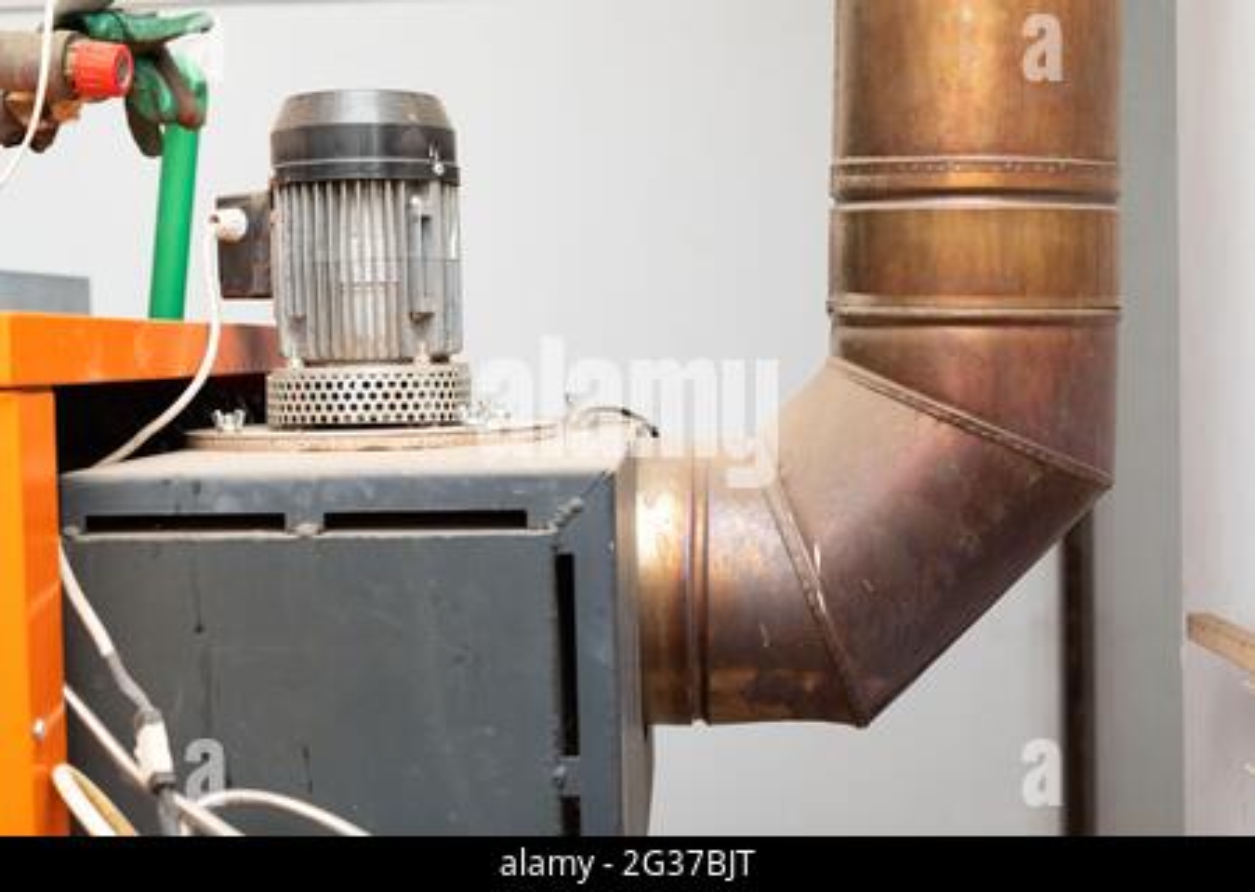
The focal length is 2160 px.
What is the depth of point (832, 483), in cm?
156.5
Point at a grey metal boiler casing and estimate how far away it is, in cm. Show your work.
Position in the image: (380, 628)
Opposite edges: (79, 572), (637, 678)
Apparent size = √((637 - 79)² + (678 - 572)²) = 568 px
Actual size ≈ 34.9 cm
Distance = focal length · actual size / apparent size = 2160 · 34.9 / 568 = 132.7 cm
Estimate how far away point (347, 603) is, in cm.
132.0
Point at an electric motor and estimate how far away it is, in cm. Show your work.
Position in the image: (366, 263)
Opposite edges: (361, 90), (372, 425)
Apparent size = √((372 - 361)² + (425 - 90)²) = 335 px
Actual size ≈ 23.5 cm
Distance = focal length · actual size / apparent size = 2160 · 23.5 / 335 = 151.5 cm
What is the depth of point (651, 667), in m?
1.545
